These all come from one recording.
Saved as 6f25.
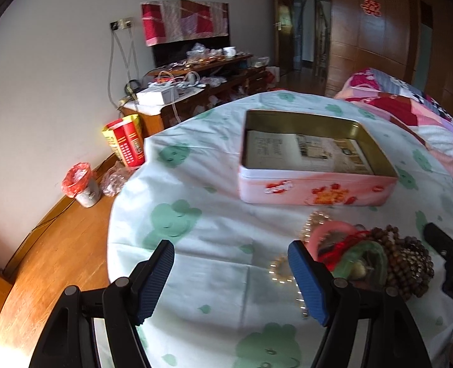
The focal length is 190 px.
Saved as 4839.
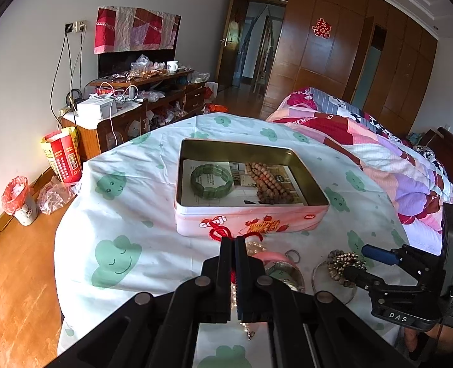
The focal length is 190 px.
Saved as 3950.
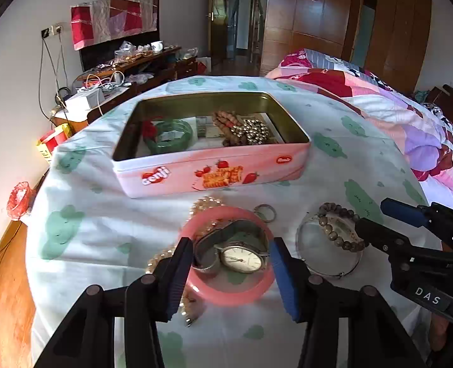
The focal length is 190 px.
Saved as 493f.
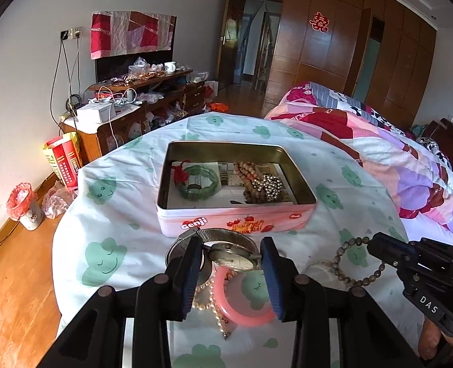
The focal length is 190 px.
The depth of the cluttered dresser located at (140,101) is 112.9 cm.
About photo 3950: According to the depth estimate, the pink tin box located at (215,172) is 17.7 cm from the camera.
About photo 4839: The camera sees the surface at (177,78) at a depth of 155.4 cm.
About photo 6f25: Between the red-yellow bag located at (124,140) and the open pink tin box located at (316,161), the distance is 116.7 cm.
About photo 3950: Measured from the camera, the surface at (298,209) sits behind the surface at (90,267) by 6.3 cm.
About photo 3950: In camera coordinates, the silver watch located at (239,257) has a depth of 12.5 cm.
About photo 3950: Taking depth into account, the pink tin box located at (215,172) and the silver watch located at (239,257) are 8.2 cm apart.
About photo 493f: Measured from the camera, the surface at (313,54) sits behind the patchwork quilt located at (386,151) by 159.0 cm.
